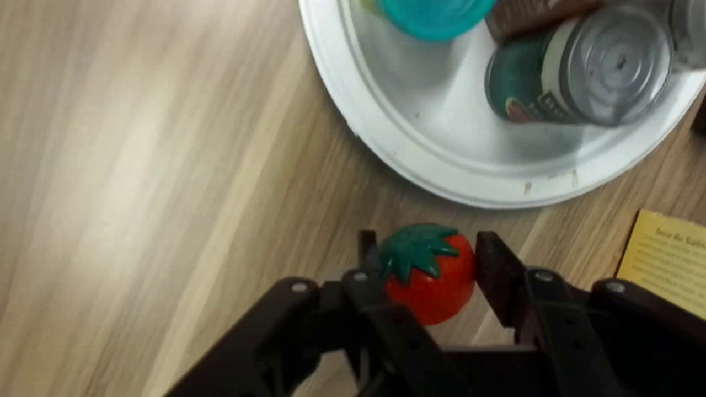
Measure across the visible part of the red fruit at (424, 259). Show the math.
Physical size ≈ 4.3 cm
Edges: (409, 225), (450, 318)
Size in pixels = √((450 - 409)² + (318 - 225)²) = 102 px
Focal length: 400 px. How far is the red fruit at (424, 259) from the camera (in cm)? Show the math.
Depth = focal length · physical size / size in pixels = 400 · 4.3 / 102 = 16.9 cm
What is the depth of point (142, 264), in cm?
20.2
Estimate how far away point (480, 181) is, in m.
0.203
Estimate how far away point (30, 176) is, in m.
0.186
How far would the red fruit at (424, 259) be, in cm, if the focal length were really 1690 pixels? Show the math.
Depth = focal length · physical size / size in pixels = 1690 · 4.3 / 102 = 71.2 cm
